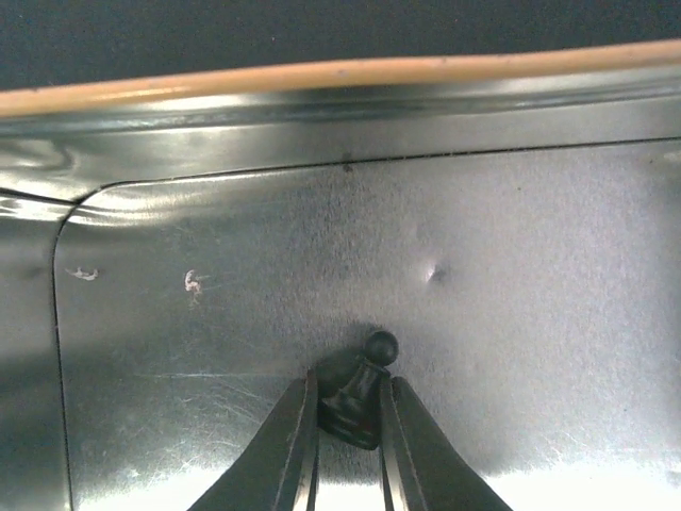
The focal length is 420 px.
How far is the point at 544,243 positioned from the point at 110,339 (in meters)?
0.105

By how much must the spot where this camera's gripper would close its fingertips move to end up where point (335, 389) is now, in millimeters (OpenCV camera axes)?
(-3, -3, -2)

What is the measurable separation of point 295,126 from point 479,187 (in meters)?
0.053

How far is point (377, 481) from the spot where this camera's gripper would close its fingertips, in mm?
22

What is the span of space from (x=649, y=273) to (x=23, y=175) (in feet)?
0.437

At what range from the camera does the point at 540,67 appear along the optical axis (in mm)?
45

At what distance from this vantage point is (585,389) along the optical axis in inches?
3.83

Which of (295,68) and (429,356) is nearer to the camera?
(295,68)

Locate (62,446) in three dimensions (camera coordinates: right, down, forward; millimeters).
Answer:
(-68, 47, 103)

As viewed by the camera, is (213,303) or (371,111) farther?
(213,303)

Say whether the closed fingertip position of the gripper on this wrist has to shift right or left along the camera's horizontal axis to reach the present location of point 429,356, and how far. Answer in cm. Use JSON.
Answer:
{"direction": "right", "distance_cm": 1.9}

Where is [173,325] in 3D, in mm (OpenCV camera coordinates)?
(-38, 16, 99)

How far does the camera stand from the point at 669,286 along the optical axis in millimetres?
96

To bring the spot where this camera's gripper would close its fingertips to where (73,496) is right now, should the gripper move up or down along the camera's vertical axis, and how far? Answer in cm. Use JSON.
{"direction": "down", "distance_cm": 2.5}

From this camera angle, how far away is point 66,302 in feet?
0.324

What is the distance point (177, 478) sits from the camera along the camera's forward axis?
0.326 feet

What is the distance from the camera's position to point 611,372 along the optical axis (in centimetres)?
9.7

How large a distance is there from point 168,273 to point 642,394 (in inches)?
4.54

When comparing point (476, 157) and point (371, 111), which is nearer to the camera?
point (371, 111)

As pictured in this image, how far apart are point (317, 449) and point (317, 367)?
0.018 meters

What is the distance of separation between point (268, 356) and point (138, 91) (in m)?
0.068

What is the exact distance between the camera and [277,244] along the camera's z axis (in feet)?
0.320

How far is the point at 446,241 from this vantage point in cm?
9.7

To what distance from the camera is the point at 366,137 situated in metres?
0.075

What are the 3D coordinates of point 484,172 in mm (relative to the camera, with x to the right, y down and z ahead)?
(34, -19, 96)
